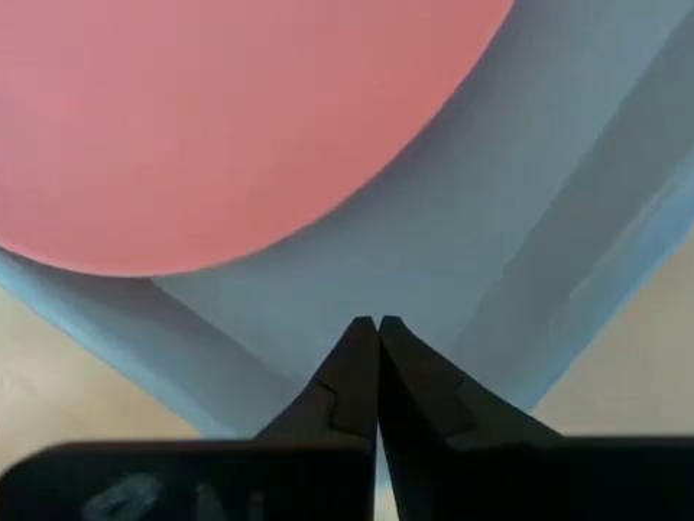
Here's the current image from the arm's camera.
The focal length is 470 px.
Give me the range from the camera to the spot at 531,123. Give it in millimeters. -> 130 mm
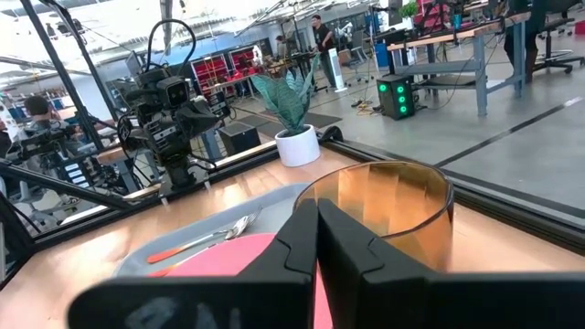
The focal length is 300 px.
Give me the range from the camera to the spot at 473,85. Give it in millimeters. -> 3111 mm
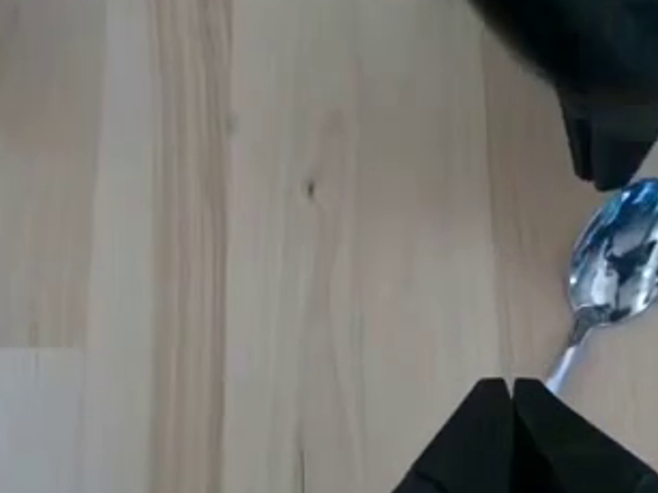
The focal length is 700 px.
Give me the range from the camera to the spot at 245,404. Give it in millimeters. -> 245 mm
